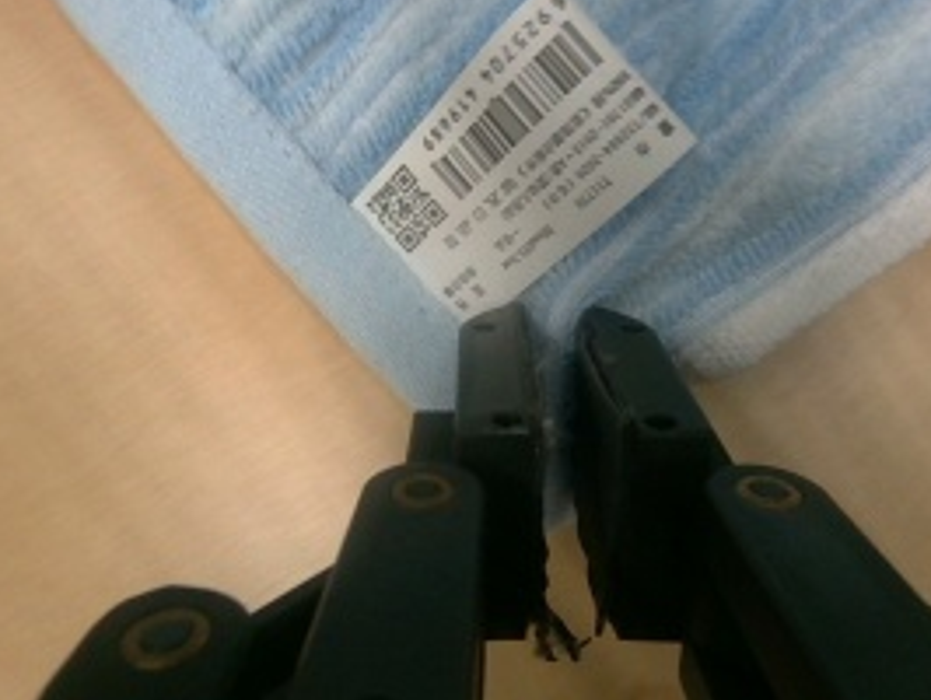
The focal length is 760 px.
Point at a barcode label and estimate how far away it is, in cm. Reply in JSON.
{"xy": [523, 159], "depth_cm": 9.8}
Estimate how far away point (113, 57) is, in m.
0.114
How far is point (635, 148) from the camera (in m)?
0.096
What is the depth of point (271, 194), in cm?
10.7
